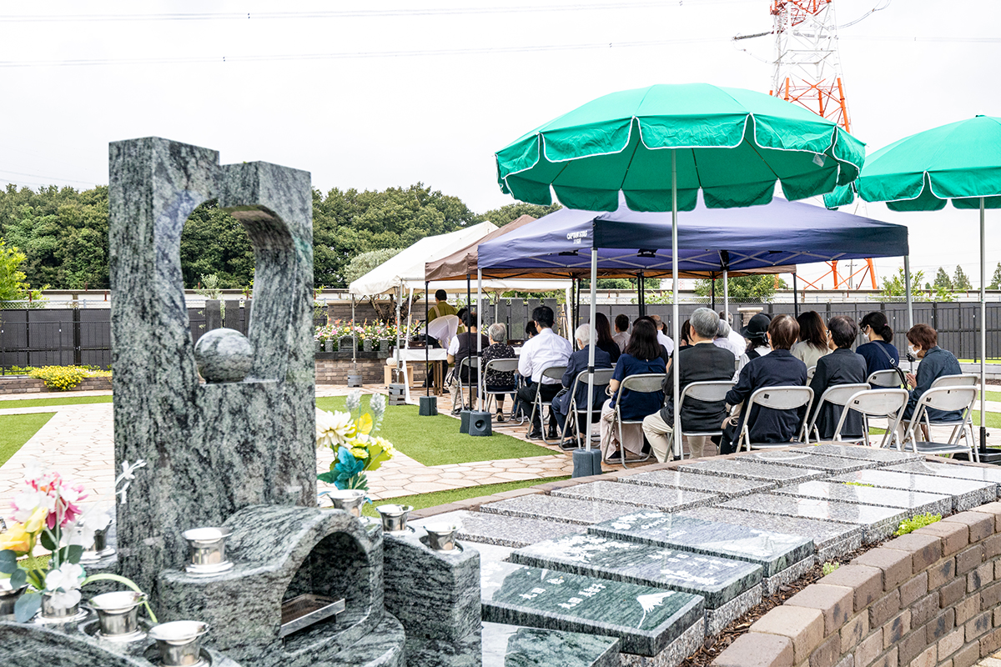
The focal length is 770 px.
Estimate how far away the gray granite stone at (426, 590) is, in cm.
204.5
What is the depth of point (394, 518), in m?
2.133
